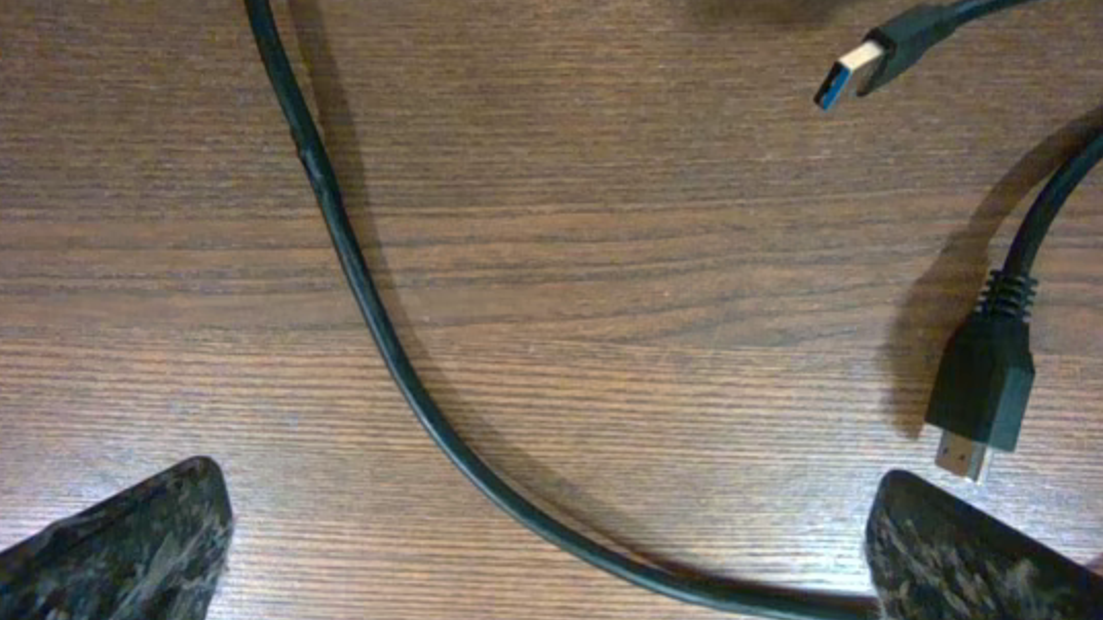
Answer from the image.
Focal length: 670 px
Need to know how long the small plug seen at x=986, y=366 is before moving on.
A: 51 millimeters
B: 32 millimeters
A
How far back from the lens is the small plug seen at x=986, y=366?
A: 162 millimeters
B: 295 millimeters
A
